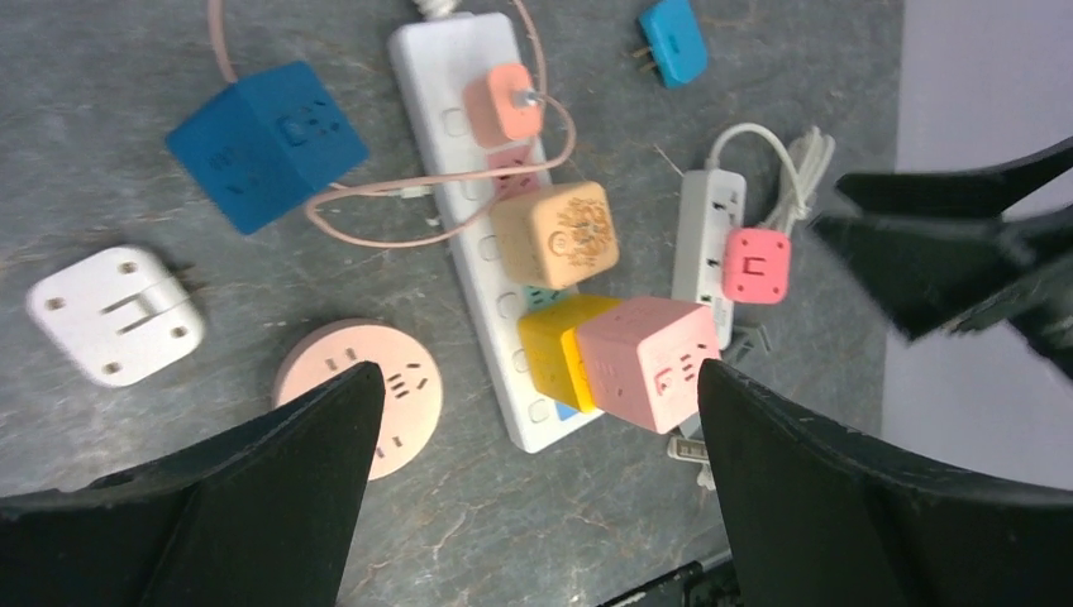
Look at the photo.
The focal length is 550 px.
### For a person standing opposite the camera and facing it, which side of the white power strip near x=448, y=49 is the pink cube near x=645, y=344 on from their point of view, left or right?
[A] left
[B] right
A

### In the camera image, is it false that the white power strip isn't on the pink cube near x=645, y=344's left?
[A] yes
[B] no
A

### If the picture were mirrored top-to-bottom, would the white power strip then sit nearer the bottom edge than the pink cube near x=645, y=344?
[A] yes
[B] no
A

